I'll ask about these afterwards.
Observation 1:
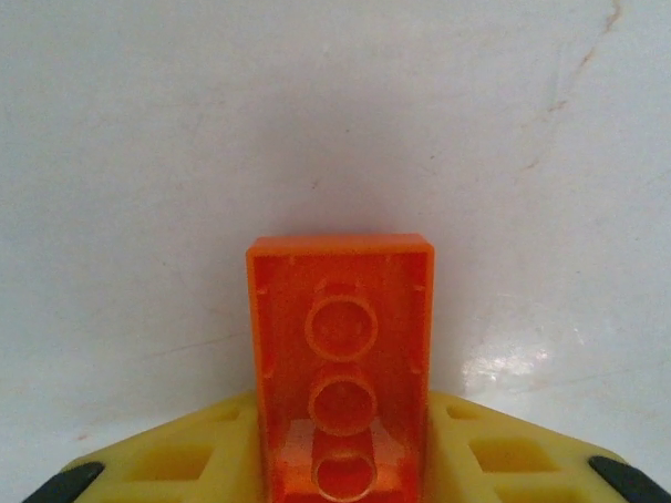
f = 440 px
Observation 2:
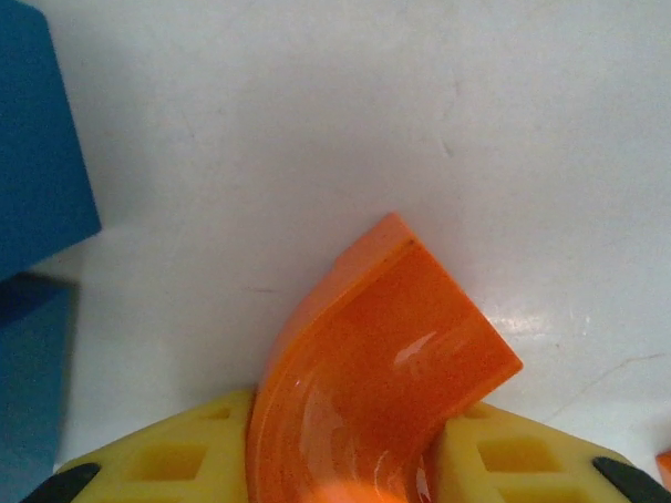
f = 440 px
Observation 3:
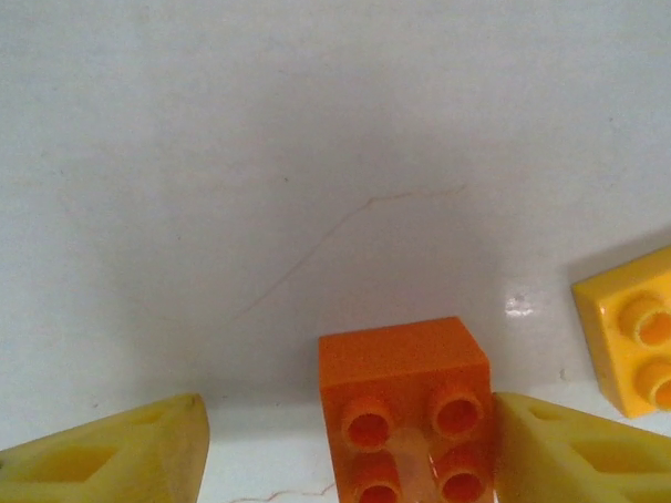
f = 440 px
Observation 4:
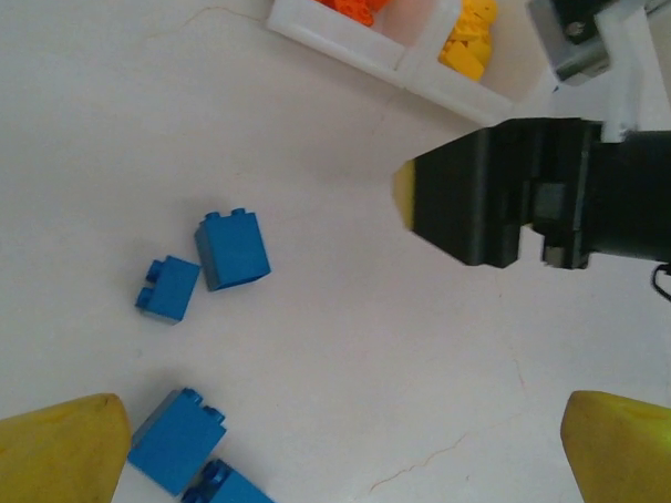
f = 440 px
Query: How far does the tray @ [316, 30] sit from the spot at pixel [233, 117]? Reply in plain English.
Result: Best guess: 88 millimeters.
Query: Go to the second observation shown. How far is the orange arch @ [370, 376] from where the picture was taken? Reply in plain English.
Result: Estimated at 74 millimeters.
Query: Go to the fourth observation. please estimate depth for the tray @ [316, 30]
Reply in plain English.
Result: Around 314 millimeters.
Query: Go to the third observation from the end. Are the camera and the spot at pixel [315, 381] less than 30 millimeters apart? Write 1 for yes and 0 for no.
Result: 0
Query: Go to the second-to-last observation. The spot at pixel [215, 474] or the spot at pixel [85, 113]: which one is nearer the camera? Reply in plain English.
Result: It's the spot at pixel [85, 113].
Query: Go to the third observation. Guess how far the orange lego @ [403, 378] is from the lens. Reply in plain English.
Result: Looks like 78 millimeters.
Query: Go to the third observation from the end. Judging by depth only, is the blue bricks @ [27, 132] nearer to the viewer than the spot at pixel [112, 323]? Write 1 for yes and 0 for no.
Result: 1
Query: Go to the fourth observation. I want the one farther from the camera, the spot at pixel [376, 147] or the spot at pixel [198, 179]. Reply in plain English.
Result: The spot at pixel [376, 147], I'd say.
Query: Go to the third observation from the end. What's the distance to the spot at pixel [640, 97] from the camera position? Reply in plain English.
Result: Maybe 81 millimeters.
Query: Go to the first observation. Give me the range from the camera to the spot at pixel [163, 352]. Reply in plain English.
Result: I'd estimate 95 millimeters.
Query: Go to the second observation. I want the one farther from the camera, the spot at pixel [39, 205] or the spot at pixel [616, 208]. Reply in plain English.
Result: The spot at pixel [616, 208] is farther.
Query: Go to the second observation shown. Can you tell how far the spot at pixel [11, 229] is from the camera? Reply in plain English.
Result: 59 millimeters, roughly.
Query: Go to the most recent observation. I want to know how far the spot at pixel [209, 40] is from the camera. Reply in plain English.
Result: Close to 310 millimeters.
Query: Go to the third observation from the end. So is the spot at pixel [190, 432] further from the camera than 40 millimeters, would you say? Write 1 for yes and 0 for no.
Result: 1
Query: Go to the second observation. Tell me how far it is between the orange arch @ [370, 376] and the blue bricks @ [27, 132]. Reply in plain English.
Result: Somewhere around 65 millimeters.
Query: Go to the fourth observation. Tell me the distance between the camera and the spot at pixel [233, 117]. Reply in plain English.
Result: I'd say 305 millimeters.
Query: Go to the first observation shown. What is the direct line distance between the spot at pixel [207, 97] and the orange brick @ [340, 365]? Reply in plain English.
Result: Roughly 57 millimeters in a straight line.
